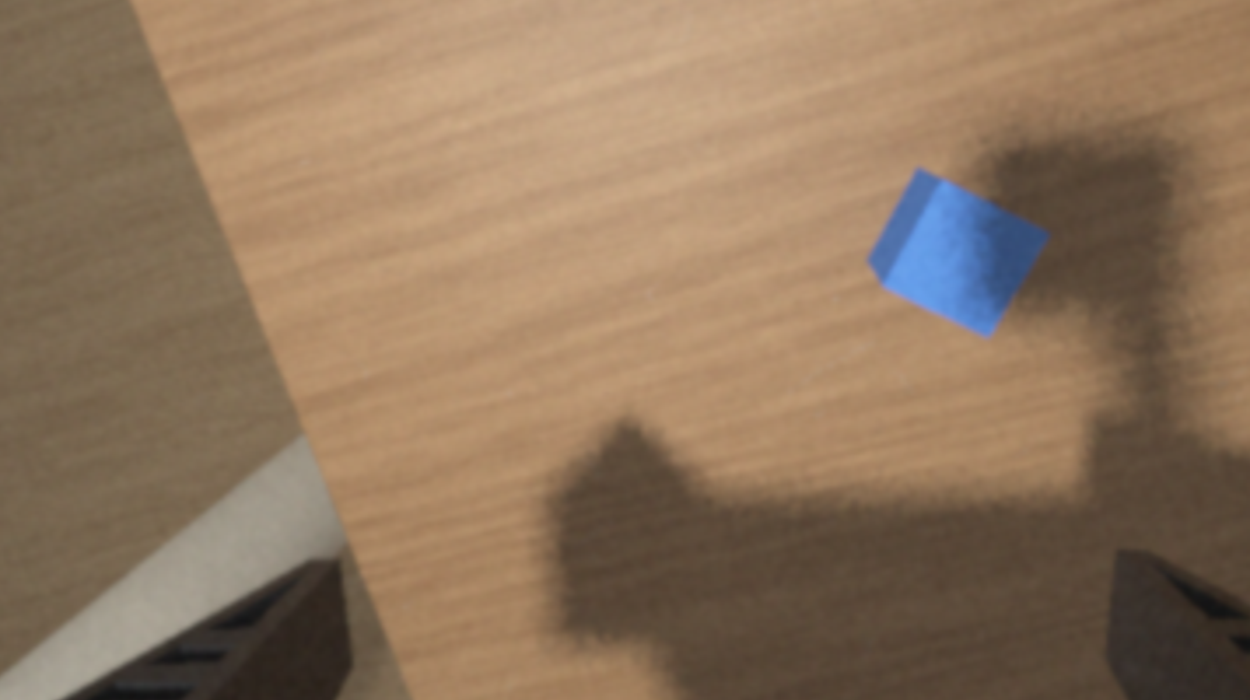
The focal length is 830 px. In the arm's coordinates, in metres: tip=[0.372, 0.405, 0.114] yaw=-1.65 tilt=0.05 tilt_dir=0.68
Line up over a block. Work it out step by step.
Block: pixel (954, 253)
Where the gripper would land: (738, 321)
Offset right in the picture: about 0.058 m
Offset up in the picture: about 0.028 m
Picture right, in the arm's axes = (cos(yaw), sin(yaw)) = (cos(-1.65), sin(-1.65)) = (-0.079, -0.997)
Picture up, in the arm's axes = (-sin(yaw), cos(yaw)) = (0.997, -0.079)
Move = offset right * picture right + offset up * picture up = 0.058 * (-0.079, -0.997) + 0.028 * (0.997, -0.079) = (0.023, -0.060) m
Target = tip + move = (0.372, 0.405) + (0.023, -0.060) = (0.395, 0.345) m
Length of the move = sqrt(0.023^2 + (-0.060)^2) = 0.064 m
Lined up to begin with (within 0.02 m)? 0.064 >= 0.02, so no
